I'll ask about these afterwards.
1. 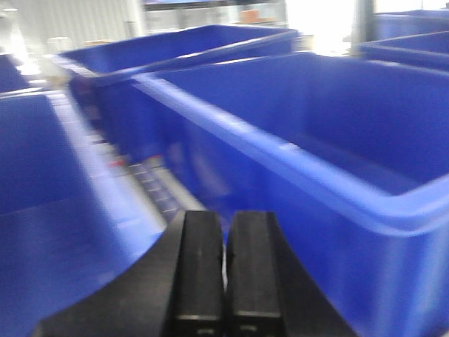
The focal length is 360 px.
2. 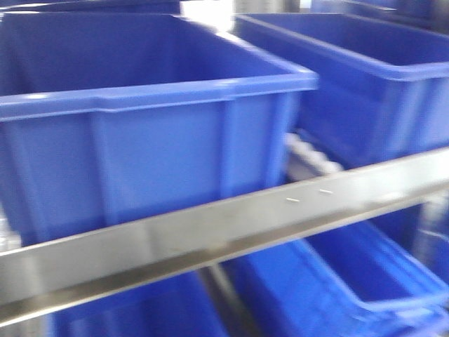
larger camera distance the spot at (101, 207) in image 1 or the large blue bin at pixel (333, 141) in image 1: large blue bin at pixel (333, 141) in image 1
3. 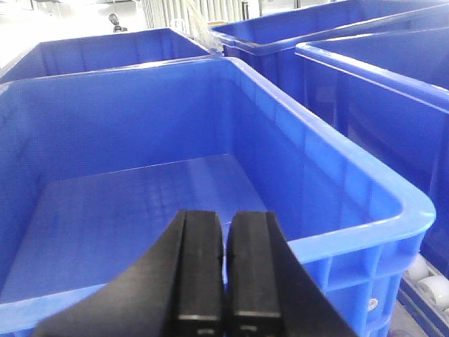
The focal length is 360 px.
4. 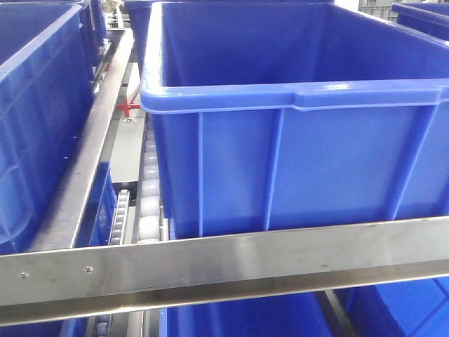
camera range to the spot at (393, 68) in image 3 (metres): 0.651
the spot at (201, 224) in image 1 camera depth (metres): 0.110
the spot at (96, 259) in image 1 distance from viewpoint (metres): 0.435
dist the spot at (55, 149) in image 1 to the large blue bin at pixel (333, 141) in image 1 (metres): 0.472
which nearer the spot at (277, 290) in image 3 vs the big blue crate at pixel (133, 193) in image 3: spot at (277, 290) in image 3
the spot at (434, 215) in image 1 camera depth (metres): 0.218
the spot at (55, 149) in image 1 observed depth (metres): 0.501
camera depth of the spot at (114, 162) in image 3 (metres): 0.558
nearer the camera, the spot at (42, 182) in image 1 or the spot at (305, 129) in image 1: spot at (42, 182) in image 1
